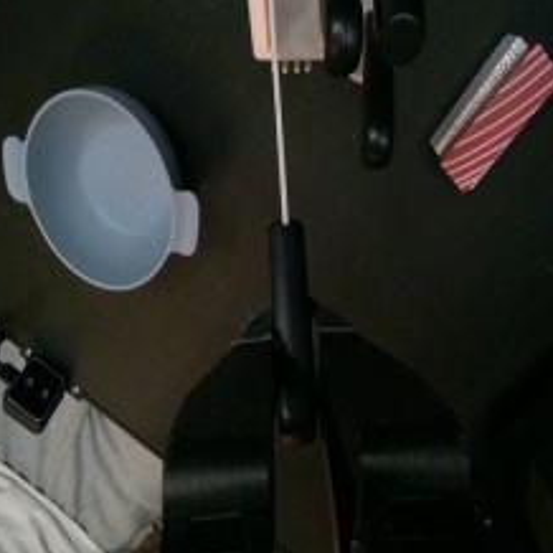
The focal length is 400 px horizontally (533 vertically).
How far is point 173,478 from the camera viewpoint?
0.07 m

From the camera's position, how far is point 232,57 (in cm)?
31.2

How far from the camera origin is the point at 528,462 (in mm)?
374

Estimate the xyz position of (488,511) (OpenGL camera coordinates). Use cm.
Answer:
(21.6, -17.9, -40.4)

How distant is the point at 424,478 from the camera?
71mm

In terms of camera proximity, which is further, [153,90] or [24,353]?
[24,353]

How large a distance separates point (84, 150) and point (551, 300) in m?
0.42

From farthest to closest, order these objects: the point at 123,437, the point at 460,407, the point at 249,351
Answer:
the point at 123,437, the point at 460,407, the point at 249,351

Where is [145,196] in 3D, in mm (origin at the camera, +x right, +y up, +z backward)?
(-119, 55, -362)

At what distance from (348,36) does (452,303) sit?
266mm

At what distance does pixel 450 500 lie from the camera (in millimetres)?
71

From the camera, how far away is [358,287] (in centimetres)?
36.5

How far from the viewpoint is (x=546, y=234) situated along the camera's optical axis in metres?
0.32

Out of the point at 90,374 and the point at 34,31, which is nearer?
the point at 34,31

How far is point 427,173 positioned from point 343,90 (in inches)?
3.31

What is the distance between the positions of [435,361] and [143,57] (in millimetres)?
330

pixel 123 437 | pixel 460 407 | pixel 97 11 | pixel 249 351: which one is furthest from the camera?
pixel 123 437

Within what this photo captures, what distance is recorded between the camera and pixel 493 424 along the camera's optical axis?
39.6 cm

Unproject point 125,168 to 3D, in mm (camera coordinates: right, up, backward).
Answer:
(-135, 72, -355)

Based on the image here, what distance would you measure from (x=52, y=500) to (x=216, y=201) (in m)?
0.67

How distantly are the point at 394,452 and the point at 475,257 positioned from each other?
12.07 inches

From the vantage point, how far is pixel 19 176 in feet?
1.05

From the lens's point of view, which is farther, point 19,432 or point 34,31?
point 19,432
